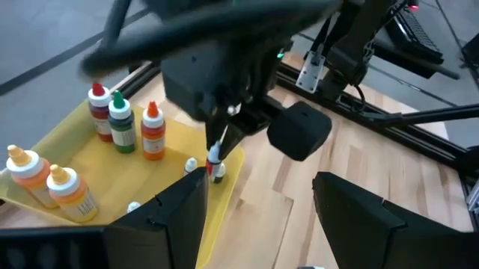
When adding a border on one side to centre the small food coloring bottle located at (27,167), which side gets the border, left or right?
left
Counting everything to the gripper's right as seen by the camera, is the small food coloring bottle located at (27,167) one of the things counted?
no
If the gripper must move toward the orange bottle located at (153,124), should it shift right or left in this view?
left
